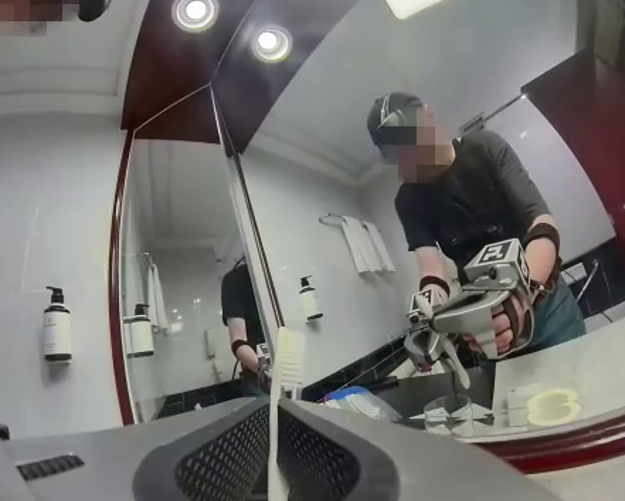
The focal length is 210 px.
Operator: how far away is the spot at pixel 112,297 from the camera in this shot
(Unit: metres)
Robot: Depth: 0.376 m.
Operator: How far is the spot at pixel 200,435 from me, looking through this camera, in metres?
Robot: It's about 0.050 m away.
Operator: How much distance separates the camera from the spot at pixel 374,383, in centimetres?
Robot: Roughly 75.2 cm.
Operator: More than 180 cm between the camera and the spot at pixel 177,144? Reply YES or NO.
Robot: NO
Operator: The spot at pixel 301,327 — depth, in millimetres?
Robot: Depth: 748 mm.
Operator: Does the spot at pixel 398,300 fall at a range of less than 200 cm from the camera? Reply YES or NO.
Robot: YES
